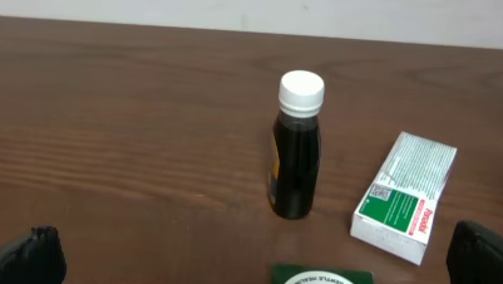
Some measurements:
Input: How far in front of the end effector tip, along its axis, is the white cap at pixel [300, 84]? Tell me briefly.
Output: 17.3 cm in the pointing direction.
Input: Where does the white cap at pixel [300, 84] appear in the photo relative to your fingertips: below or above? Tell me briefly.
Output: The white cap at pixel [300, 84] appears above the fingertips in the photo.
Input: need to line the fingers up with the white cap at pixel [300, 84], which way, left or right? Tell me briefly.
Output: From what I can see, right.
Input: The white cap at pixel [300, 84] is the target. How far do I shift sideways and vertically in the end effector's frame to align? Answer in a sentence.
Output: Move the gripper 3.6 cm to the right and 3.6 cm down.
